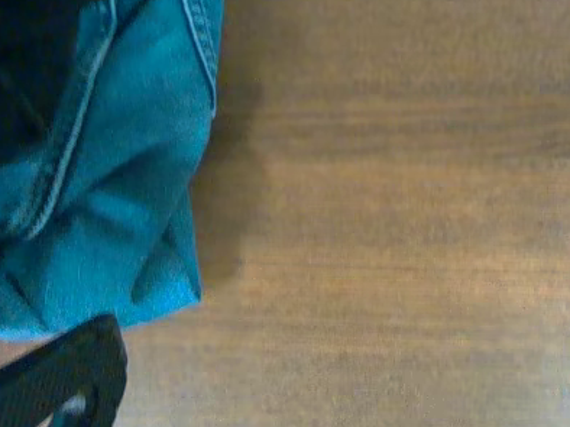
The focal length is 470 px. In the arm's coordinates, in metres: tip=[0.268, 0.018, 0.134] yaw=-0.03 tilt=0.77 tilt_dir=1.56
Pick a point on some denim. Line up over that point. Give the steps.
Denim: at (47, 243)
Spot straight below the gripper: (359, 329)
Gap right in the picture: about -0.127 m
Gap up in the picture: about 0.032 m
Picture right, in the arm's axes = (cos(yaw), sin(yaw)) = (cos(-0.03), sin(-0.03)) = (1.000, -0.030)
Picture up, in the arm's axes = (-sin(yaw), cos(yaw)) = (0.030, 1.000)
Move = gap right * picture right + gap up * picture up = -0.127 * (1.000, -0.030) + 0.032 * (0.030, 1.000) = (-0.126, 0.036) m
Target = tip + move = (0.268, 0.018) + (-0.126, 0.036) = (0.142, 0.054) m
Length of the move = sqrt((-0.126)^2 + 0.036^2) = 0.131 m
Lined up already (within 0.02 m)? 0.131 >= 0.02, so no
